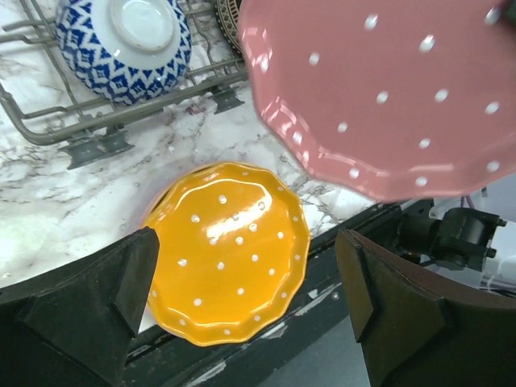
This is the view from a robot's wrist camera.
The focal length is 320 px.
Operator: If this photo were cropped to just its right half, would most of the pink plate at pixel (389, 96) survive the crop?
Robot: yes
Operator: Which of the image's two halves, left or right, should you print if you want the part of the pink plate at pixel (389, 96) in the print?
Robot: right
